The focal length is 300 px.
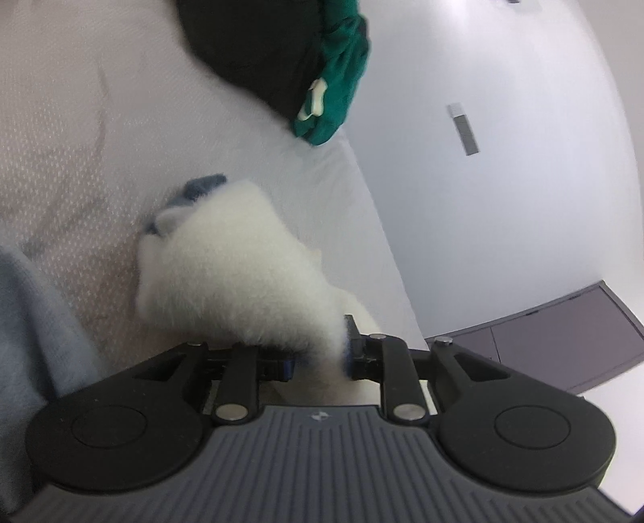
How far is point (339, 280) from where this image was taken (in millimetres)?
631

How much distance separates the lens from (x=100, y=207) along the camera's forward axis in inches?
7.90

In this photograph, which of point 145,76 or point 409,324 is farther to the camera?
point 409,324

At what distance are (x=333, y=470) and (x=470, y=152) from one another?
6.863 ft

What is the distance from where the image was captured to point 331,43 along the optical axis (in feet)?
1.406

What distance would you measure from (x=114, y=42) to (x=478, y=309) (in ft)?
8.285

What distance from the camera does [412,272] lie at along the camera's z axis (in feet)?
7.183

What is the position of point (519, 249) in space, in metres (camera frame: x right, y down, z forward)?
(1.424, -0.054, 1.896)

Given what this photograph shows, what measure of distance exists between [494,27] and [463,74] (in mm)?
447

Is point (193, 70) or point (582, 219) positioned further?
point (582, 219)

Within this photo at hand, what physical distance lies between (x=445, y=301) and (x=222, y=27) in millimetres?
2276

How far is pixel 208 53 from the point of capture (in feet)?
1.169

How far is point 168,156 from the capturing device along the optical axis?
0.292 m

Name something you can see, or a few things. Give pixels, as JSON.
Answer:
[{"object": "pale quilted mattress", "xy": [68, 133]}]

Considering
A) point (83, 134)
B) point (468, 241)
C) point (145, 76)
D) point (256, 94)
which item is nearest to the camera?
point (83, 134)

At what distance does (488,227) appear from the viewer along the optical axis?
1914mm

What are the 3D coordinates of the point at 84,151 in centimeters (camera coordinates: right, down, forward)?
(-21.5, -9.4, 19.0)

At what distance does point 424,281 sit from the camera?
7.185 feet
